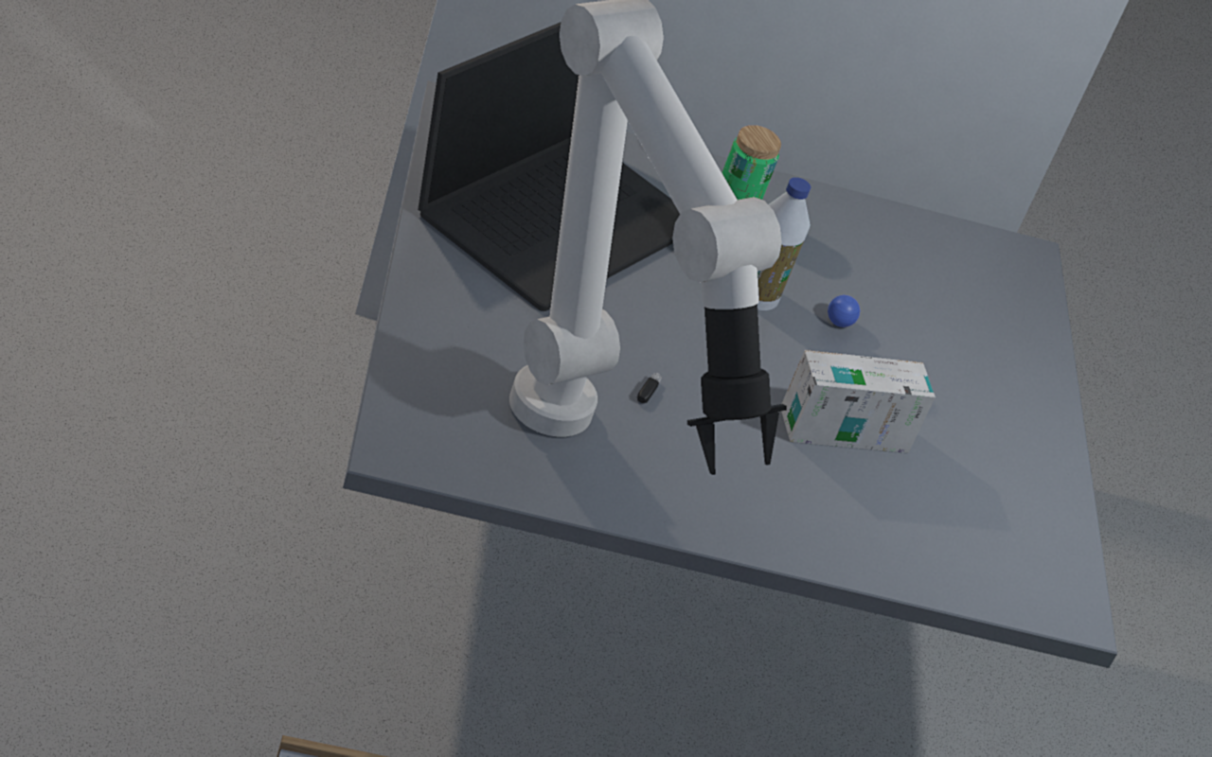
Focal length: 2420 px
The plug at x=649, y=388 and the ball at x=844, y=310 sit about 34 cm from each other.
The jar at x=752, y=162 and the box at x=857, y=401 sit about 44 cm from each other.
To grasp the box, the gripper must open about 12 cm.
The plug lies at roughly 303 cm from the camera.
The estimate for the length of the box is 18 cm.
